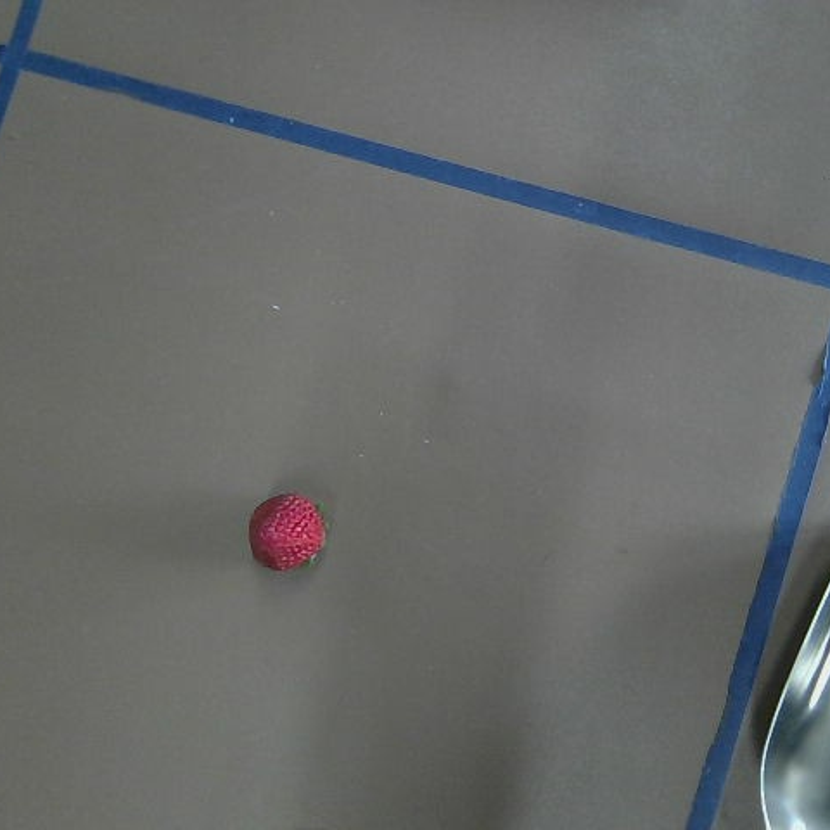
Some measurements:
How wide is the strawberry at (286, 526), for grasping purposes? (Unit: centimetres) Tell me briefly.
Close to 3.1 centimeters.
